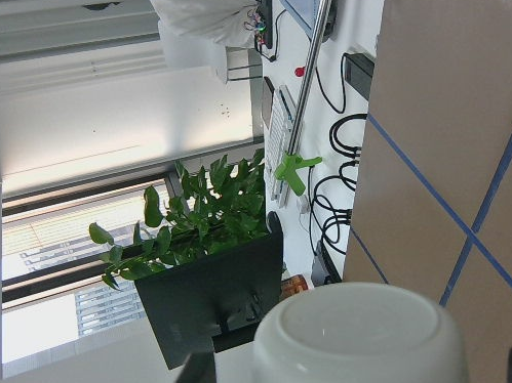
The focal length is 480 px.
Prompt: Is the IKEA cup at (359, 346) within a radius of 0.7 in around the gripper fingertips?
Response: No.

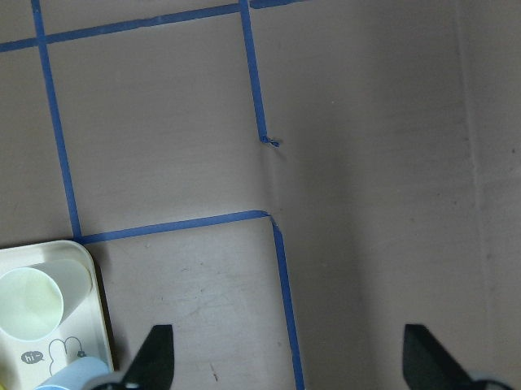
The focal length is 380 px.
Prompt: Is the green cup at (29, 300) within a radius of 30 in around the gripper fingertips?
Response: Yes.

